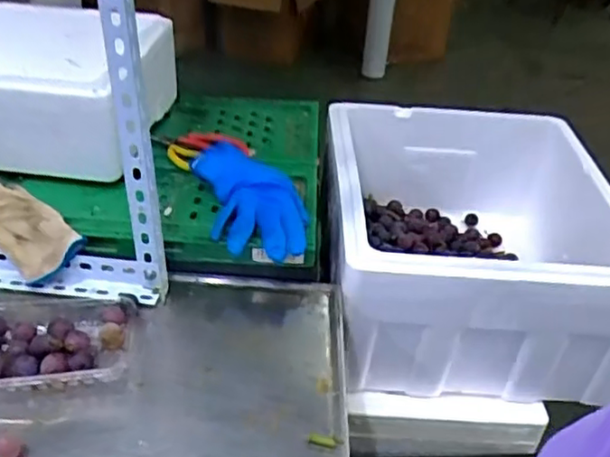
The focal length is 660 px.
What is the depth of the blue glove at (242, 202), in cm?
79.9
